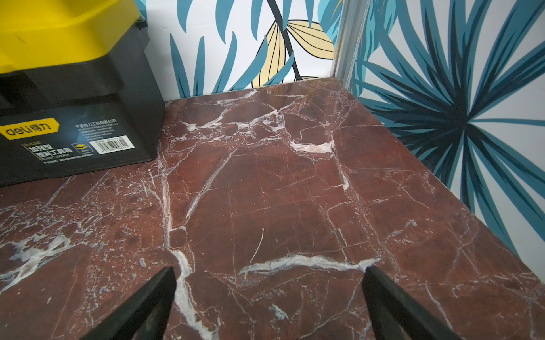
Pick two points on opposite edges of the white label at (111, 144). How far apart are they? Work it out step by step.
Physical size ≈ 4.2 cm
Opposite edges: (94, 148), (130, 141)
Size in pixels = √((130 − 94)² + (148 − 141)²) = 37 px
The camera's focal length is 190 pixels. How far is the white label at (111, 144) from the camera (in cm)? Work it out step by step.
Depth = focal length × physical size ÷ size in pixels = 190 × 4.2 ÷ 37 = 21.6 cm
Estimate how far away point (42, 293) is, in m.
0.170
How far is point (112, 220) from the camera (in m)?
0.215
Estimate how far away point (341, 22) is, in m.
0.393
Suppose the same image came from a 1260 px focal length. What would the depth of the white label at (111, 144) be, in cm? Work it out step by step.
Depth = focal length × physical size ÷ size in pixels = 1260 × 4.2 ÷ 37 = 143.0 cm
